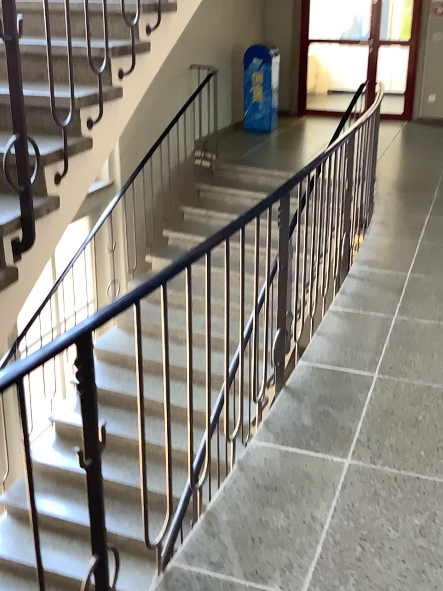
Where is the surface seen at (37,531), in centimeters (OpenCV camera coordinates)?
(-47, 60, 190)

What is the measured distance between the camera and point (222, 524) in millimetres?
2381

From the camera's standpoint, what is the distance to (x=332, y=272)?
373 centimetres

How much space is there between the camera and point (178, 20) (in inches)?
132

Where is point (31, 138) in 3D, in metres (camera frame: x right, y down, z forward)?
(-0.67, -0.55, 2.51)

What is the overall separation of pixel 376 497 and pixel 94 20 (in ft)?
7.31

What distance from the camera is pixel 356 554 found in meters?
2.24

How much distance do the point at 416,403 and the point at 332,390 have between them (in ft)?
1.18

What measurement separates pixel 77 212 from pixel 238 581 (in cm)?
142

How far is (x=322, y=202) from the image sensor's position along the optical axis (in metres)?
3.43

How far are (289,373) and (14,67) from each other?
183 centimetres

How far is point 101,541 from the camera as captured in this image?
6.20ft

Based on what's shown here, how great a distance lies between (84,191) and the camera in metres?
2.76

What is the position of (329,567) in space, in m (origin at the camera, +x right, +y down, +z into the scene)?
(0.32, 0.81, 2.19)

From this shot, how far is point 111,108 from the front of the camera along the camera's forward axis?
291cm

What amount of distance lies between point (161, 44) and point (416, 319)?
1.93 metres

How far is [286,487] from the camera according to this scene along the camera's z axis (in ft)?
8.34
